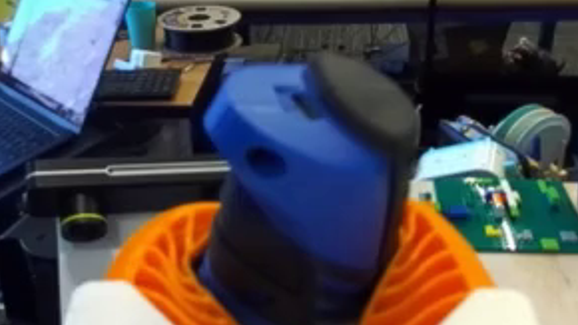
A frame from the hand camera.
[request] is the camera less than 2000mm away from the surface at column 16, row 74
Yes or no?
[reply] yes
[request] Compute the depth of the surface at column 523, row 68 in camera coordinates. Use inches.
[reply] 96.7in
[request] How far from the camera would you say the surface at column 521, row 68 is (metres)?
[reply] 2.458m
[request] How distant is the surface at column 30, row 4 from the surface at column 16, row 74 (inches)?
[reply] 4.6in
